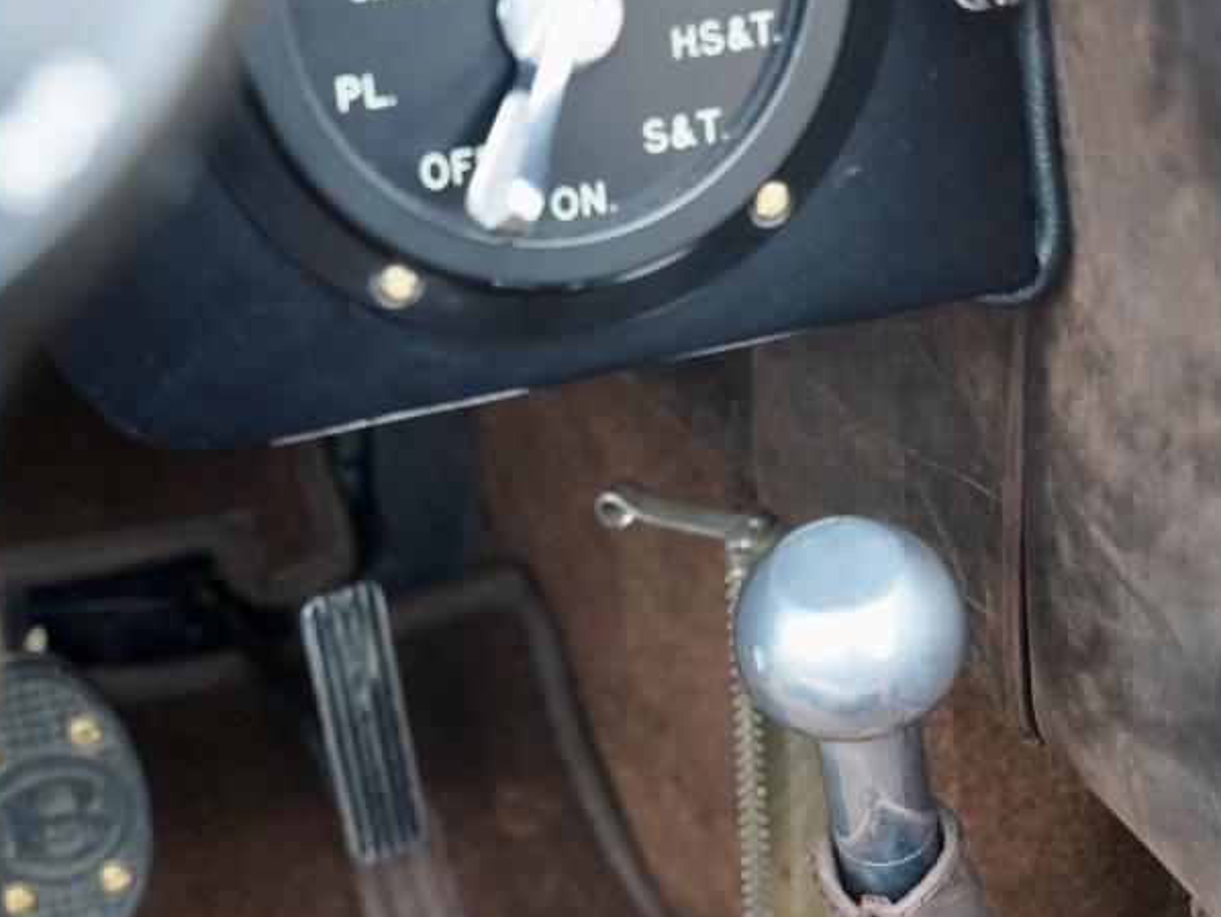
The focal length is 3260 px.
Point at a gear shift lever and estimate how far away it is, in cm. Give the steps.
Pixel: (858, 681)
Opposite edges: (829, 521), (897, 897)
Size in pixels = sqrt((897 - 829)^2 + (897 - 521)^2) = 382 px
Physical size ≈ 8.3 cm
Distance from the camera = focal length * physical size / size in pixels = 3260 * 8.3 / 382 = 70.8 cm
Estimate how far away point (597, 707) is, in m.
1.21
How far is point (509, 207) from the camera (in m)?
0.65
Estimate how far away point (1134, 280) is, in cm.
69.1
